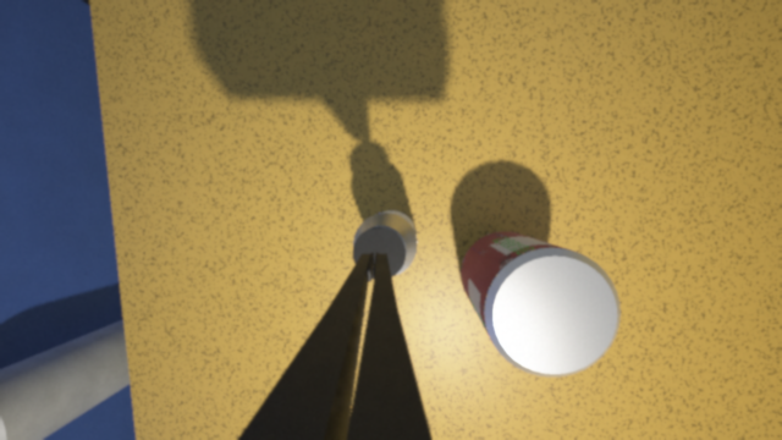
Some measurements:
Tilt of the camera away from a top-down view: 5 deg
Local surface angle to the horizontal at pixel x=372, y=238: 0 deg
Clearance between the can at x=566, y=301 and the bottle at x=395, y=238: 4.4 cm
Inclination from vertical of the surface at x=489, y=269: 0 deg
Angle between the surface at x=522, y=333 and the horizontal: 0 deg
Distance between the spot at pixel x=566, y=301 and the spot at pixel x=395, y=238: 10.0 cm
